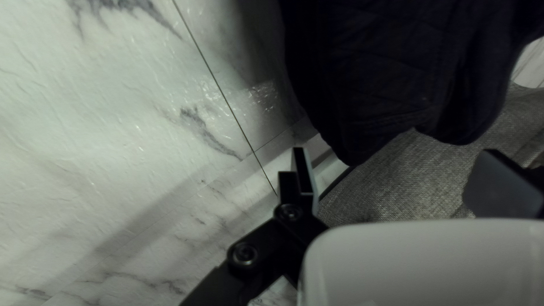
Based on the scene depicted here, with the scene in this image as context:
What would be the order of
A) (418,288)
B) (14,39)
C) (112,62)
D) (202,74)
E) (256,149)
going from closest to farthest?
(418,288), (14,39), (112,62), (202,74), (256,149)

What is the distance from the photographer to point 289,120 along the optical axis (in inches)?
10.25

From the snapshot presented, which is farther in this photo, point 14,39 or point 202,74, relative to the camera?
point 202,74

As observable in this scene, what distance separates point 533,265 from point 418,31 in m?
0.125

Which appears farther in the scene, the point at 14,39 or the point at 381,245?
the point at 14,39

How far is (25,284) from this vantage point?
20.9 cm

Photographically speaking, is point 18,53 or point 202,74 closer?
point 18,53

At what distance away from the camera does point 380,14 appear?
0.489 ft

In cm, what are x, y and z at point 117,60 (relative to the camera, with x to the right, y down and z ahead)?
(-8.5, -5.5, 17.4)

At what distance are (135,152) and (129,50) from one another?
6.8 cm

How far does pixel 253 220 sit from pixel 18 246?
18.1cm

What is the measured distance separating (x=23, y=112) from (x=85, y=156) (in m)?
0.040

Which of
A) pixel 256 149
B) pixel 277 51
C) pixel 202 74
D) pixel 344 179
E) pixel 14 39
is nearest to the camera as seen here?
pixel 14 39

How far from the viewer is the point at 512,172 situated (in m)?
0.123

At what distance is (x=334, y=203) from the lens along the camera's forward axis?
0.312m

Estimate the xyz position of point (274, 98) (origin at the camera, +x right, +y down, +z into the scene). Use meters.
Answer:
(0.009, -0.046, 0.242)

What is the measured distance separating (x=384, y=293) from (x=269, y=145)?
0.670ft

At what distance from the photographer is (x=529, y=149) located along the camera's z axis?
274 millimetres

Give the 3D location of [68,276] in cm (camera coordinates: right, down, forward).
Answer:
(-14.6, 9.1, 22.3)

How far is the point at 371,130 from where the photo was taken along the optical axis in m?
0.165

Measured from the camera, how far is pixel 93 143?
7.43 inches

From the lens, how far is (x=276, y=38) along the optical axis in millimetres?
218

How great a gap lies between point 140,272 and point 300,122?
19.0 cm
